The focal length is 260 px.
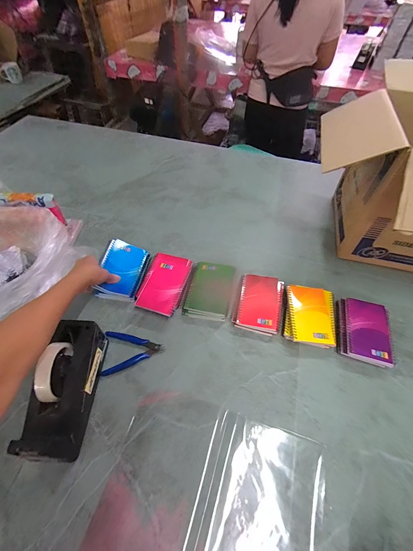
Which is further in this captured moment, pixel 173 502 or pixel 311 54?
pixel 311 54

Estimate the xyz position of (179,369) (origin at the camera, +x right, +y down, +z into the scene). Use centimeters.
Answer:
(-5.2, 18.2, 49.8)

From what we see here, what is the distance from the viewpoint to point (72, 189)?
847 mm

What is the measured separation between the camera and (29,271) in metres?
0.510

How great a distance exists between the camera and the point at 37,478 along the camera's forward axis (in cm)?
40.1

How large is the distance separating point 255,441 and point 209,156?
921 mm

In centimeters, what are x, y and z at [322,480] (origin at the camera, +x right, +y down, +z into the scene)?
(17.9, 31.7, 39.8)

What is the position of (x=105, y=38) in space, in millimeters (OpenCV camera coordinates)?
(-782, -1833, 1991)

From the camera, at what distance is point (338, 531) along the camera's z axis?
0.372 meters

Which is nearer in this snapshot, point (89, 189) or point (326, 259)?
point (326, 259)

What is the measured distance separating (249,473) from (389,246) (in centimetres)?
56.9

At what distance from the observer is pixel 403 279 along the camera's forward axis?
2.162 ft

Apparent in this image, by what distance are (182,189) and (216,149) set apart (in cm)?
28.8

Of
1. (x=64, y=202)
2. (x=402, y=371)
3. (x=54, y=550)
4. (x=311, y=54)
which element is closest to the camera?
(x=54, y=550)

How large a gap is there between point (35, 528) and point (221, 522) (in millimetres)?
270

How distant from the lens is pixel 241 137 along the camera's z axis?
178.7 cm

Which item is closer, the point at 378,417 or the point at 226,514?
the point at 226,514

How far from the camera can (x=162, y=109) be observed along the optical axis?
1.576 meters

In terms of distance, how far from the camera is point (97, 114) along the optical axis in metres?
2.233

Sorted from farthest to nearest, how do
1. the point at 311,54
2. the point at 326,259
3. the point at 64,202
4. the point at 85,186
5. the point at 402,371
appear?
the point at 311,54 → the point at 85,186 → the point at 64,202 → the point at 326,259 → the point at 402,371

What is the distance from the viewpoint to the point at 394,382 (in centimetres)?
49.1

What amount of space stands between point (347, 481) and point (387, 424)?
125 mm

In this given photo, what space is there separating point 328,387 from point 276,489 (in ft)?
0.619
